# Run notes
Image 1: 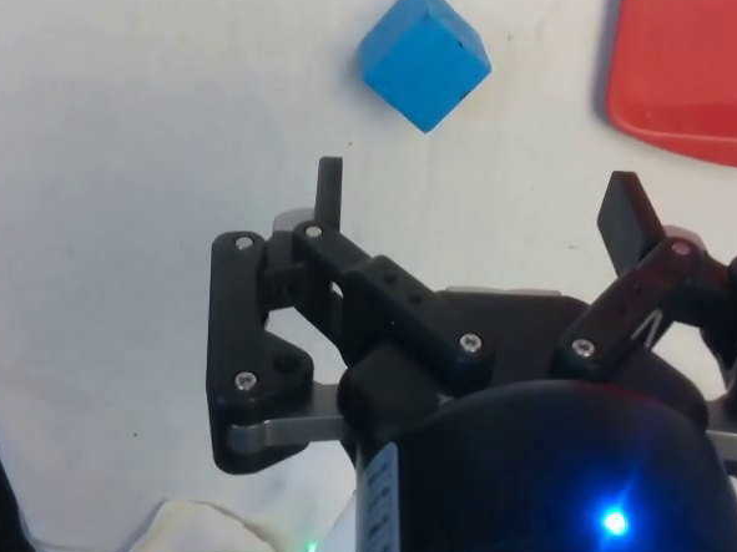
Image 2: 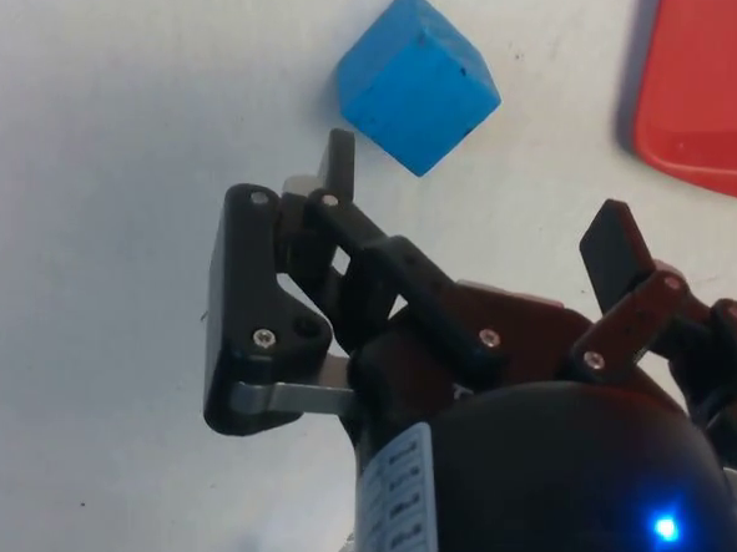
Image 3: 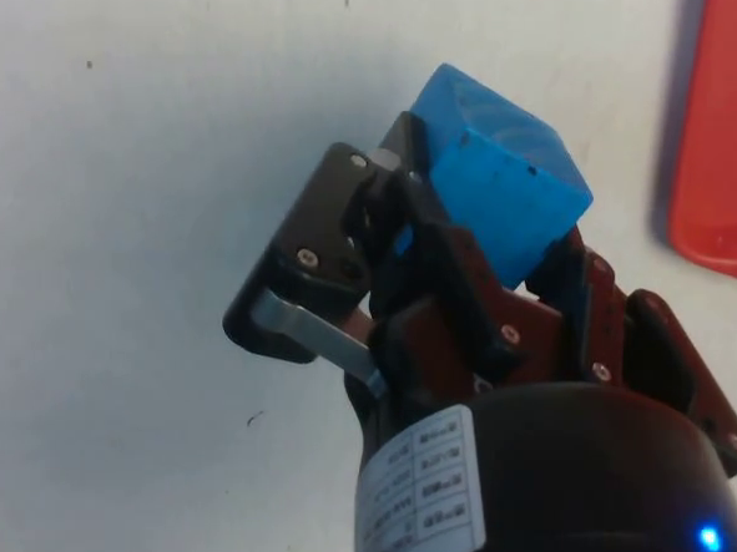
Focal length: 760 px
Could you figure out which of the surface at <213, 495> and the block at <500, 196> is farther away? the surface at <213, 495>
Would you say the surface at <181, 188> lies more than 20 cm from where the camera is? yes
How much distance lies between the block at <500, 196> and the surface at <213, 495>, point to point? 36.9 cm
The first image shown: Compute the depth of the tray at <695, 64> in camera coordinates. 44.9 cm
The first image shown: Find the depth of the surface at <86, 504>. 70.8 cm
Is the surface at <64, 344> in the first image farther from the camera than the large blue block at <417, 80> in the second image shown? yes
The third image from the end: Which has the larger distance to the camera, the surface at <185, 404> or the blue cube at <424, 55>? the surface at <185, 404>
